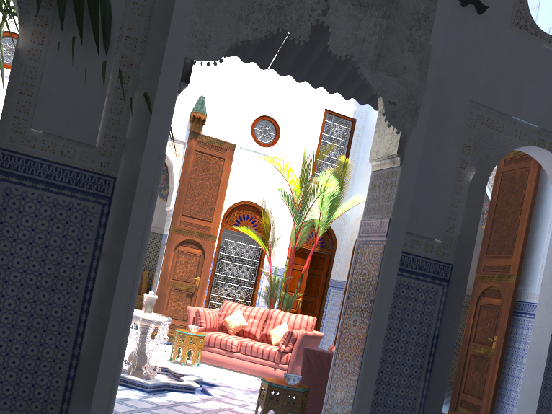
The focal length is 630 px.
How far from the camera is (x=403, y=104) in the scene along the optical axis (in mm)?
2996

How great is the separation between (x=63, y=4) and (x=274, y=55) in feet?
4.60

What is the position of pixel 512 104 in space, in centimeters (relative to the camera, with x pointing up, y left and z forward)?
(57, -132, 359)

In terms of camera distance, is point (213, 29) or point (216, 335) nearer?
point (213, 29)

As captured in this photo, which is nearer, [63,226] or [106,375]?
[106,375]

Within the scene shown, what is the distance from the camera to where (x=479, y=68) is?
11.5 ft

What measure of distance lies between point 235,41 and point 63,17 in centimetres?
67

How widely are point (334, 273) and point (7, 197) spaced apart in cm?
603

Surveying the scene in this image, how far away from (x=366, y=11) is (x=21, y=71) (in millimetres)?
1486

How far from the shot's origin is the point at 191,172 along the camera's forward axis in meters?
7.58

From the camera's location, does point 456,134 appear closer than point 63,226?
No

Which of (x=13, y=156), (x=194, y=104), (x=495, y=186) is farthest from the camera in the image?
(x=194, y=104)

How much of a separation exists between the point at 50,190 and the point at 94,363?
2.48ft

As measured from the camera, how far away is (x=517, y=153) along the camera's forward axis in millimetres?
5538

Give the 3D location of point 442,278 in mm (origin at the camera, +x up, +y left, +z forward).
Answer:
(-388, -906, 3379)

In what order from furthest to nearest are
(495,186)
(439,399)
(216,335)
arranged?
(216,335) > (495,186) > (439,399)

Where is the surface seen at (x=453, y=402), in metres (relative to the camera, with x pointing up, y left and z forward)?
(-1.74, -1.59, 5.42)

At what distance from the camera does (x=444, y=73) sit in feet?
11.3

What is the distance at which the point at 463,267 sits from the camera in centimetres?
333

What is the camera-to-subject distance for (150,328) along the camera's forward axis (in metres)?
4.80

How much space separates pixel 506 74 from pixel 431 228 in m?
0.99

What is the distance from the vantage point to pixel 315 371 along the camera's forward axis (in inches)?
160

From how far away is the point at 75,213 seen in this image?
106 inches
